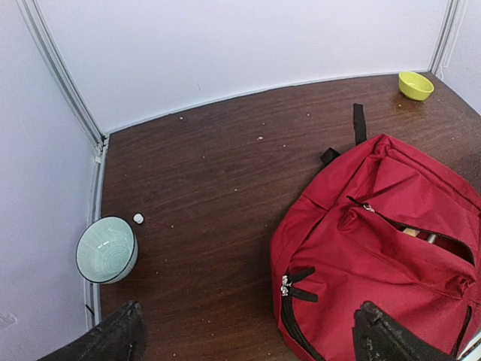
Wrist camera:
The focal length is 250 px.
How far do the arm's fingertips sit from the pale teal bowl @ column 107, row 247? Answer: The pale teal bowl @ column 107, row 247 is 36.7 centimetres away.
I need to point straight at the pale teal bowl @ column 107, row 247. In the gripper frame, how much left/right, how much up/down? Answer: Go 23.7 centimetres to the left and 15.7 centimetres down.
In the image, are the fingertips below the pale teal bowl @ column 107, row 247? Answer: Yes.
